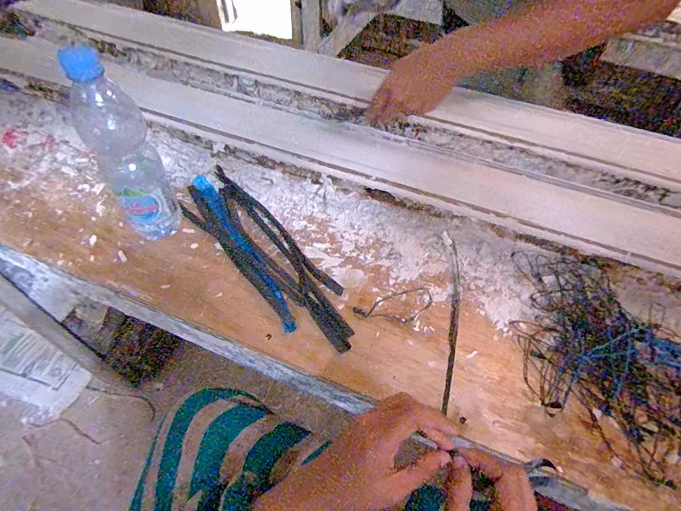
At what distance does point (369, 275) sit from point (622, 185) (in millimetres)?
456

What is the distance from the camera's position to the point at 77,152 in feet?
1.982

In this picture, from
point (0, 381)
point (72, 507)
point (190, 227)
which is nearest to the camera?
point (190, 227)

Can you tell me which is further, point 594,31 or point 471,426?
point 594,31

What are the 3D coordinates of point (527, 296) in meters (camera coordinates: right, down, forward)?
(0.248, 0.055, 0.482)

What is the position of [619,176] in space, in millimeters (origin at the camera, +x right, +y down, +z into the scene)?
(451, -128, 588)

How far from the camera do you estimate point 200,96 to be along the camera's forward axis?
0.674 m

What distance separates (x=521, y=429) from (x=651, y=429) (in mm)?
138

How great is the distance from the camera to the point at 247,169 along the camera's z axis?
602 millimetres

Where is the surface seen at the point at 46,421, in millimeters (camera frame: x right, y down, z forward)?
(-902, 511, 1116)

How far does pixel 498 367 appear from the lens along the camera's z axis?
1.391 feet

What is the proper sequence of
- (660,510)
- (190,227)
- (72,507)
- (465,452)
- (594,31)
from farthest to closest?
(72,507), (594,31), (190,227), (660,510), (465,452)

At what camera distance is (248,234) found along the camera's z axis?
518mm

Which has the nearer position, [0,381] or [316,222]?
[316,222]

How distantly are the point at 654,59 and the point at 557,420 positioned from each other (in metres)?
1.342

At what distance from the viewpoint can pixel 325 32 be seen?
4.810 ft

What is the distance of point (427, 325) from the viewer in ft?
1.478

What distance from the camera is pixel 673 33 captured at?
3.682ft

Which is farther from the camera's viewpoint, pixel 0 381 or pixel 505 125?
pixel 0 381

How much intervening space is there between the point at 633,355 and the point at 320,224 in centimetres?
42.3

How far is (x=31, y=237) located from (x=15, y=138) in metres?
0.238

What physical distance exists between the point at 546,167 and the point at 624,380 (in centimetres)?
35.6

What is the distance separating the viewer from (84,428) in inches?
43.56
